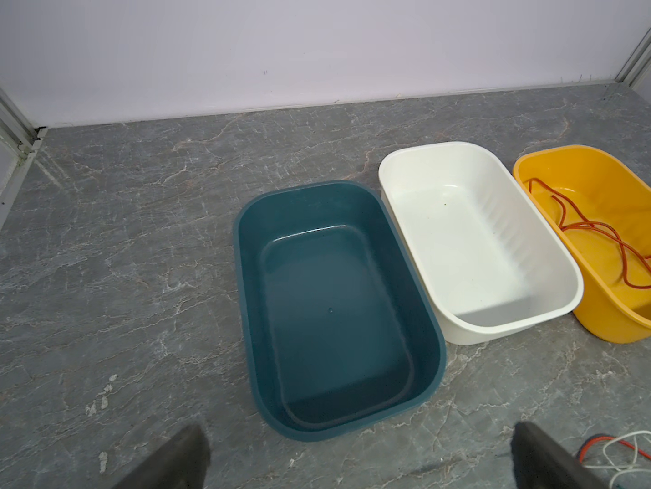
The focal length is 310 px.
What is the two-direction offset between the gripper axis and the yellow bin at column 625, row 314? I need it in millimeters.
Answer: Move the gripper 264 mm right and 80 mm down.
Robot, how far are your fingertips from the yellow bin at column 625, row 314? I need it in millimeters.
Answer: I'd put it at 330 mm.
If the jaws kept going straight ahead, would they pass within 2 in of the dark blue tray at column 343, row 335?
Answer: nope
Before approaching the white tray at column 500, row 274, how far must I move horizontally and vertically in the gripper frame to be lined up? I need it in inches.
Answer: To center the white tray at column 500, row 274 on the tool axis, the gripper moves 7.4 in right and 3.5 in down.
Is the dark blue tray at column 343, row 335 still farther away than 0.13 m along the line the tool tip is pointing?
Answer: yep
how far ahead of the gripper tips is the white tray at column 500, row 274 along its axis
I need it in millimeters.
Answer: That'd be 276 mm.
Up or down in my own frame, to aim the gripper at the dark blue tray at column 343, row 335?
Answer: It's down.
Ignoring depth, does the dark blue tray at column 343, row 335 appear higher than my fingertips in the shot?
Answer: Yep.
